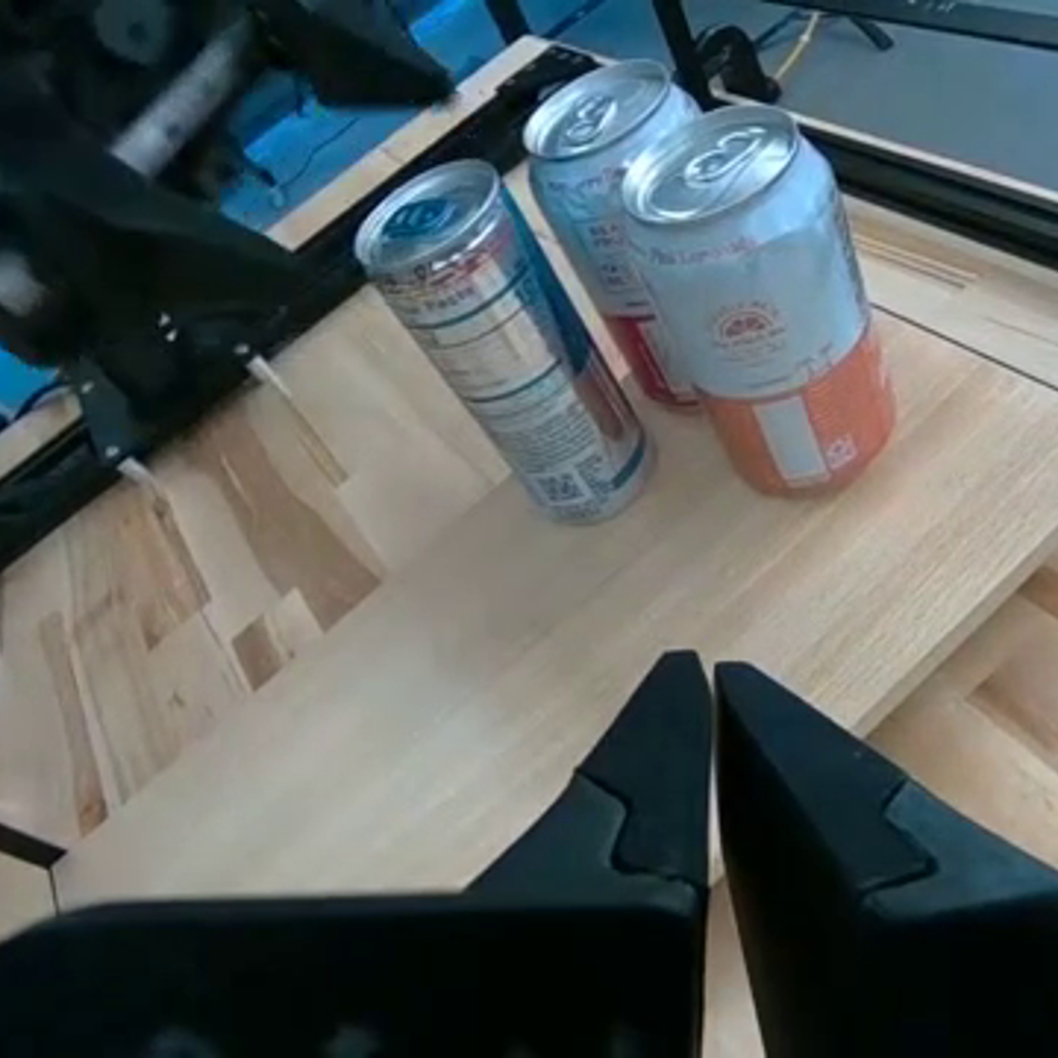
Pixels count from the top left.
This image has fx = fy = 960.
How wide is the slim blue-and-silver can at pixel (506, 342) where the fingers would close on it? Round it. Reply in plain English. The slim blue-and-silver can at pixel (506, 342): about 5cm.
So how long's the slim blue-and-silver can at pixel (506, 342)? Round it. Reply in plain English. I'd guess 14cm.
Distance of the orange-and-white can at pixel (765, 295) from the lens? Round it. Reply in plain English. Roughly 27cm.
